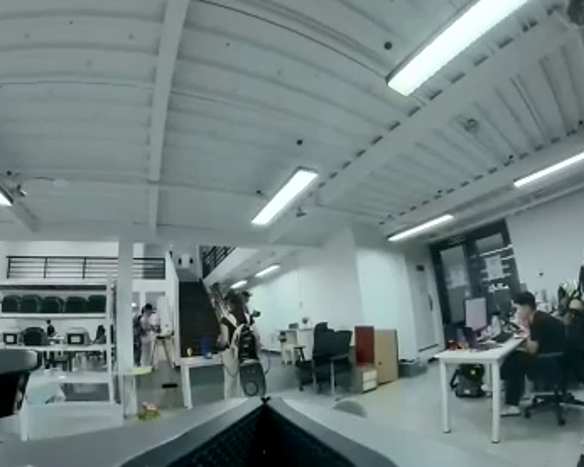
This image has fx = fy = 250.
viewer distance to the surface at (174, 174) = 2.7 meters
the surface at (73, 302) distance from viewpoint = 2.6 meters
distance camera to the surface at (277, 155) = 2.7 meters
